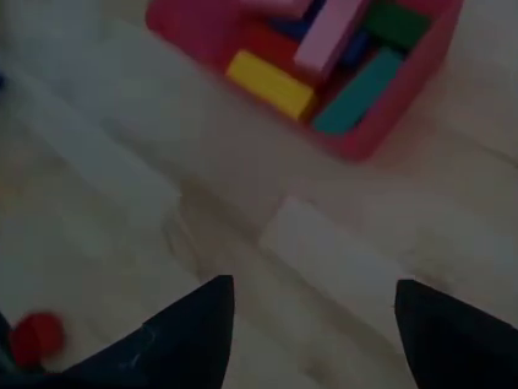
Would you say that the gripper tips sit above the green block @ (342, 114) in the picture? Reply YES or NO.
NO
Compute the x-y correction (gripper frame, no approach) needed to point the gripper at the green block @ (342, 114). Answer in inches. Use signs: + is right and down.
1.2, -1.2
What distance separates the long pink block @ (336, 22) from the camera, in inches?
10.3
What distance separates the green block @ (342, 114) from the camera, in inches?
10.4
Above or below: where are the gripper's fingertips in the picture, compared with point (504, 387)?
above
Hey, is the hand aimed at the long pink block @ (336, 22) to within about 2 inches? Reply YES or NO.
NO
